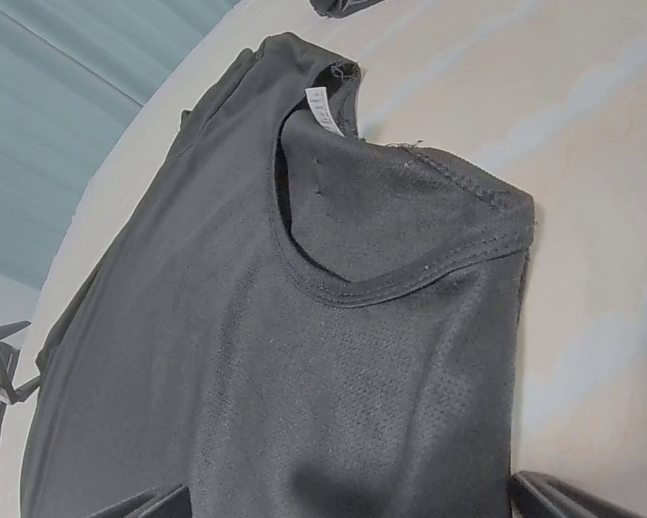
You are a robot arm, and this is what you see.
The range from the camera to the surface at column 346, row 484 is 3.7 inches.
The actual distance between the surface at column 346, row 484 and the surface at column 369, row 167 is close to 4.7 inches.
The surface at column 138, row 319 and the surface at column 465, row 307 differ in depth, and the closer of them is the surface at column 465, row 307.
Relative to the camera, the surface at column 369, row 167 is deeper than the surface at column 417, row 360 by 1.9 inches.
